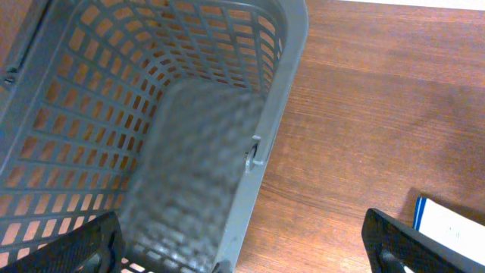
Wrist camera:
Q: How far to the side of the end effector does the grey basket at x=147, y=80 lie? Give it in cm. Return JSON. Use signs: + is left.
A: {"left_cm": 17.6}
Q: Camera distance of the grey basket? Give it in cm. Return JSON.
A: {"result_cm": 45.2}
